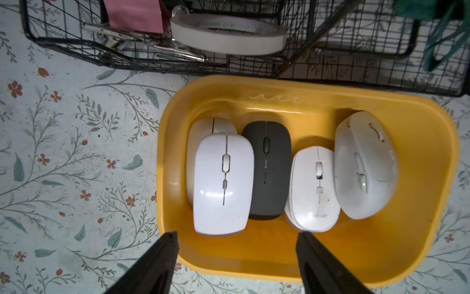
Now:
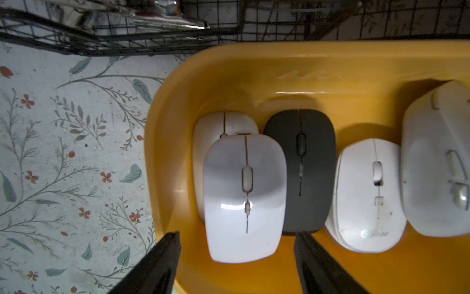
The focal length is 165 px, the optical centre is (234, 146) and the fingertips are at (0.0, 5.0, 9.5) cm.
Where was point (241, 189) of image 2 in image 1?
[221, 170]
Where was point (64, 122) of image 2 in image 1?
[83, 116]
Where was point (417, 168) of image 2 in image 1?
[342, 166]
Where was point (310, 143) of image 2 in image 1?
[273, 145]
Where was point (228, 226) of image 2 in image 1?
[209, 200]
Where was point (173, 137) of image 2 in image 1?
[176, 131]
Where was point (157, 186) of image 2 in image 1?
[162, 170]
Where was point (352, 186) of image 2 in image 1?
[302, 179]
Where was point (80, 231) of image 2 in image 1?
[78, 212]
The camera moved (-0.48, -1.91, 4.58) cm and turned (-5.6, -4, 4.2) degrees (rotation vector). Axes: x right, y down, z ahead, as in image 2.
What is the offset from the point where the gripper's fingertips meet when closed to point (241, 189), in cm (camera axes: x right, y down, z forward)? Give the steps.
In image 1: (221, 170)
Lens distortion: small
Corrected for the turn = (221, 170) rotated by (5.6, 4, -4.2) degrees = (234, 154)
Disparity in y = 154 - 189 = -35 px
Pixels from centre = 154 - 146 = 8 px
Depth = (focal length × move down - pixels from centre × move ahead) / disparity = (165 × (-1.91) - 8 × 4.58) / (-35) = (-315.15 - 36.64) / (-35) = -351.79 / (-35) = 10.1 cm
Right of the camera = (x - centre x) × depth / focal length = (241 - 234) × 10.1 / 165 = 0.4 cm
Down from the camera = (y - centre y) × depth / focal length = (189 - 146) × 10.1 / 165 = 2.6 cm
Offset = (right, down, depth) - fingertips = (0.4, 2.6, 10.1) - (0.0, 5.0, 9.5) = (0.4, -2.4, 0.6) cm
Would the fingertips close on that exact spot? no
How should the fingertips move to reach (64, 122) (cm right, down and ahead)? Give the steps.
In image 1: (83, 116)
Lens distortion: small
Corrected for the turn = (83, 116) rotated by (5.6, 4, -4.2) degrees = (98, 112)
Disparity in x = 98 - 64 = 34 px
Pixels from centre = 98 - 234 = -136 px
Depth = (focal length × move right - pixels from centre × move ahead) / disparity = (165 × (-0.48) - (-136) × 4.58) / 34 = (-79.2 - (-622.88)) / 34 = 543.68 / 34 = 16.0 cm
Right of the camera ≈ -16.6 cm
Down from the camera ≈ -2.1 cm
Offset = (right, down, depth) - fingertips = (-16.6, -2.1, 16.0) - (0.0, 5.0, 9.5) = (-16.6, -7.1, 6.5) cm
Would the fingertips close on that exact spot? no
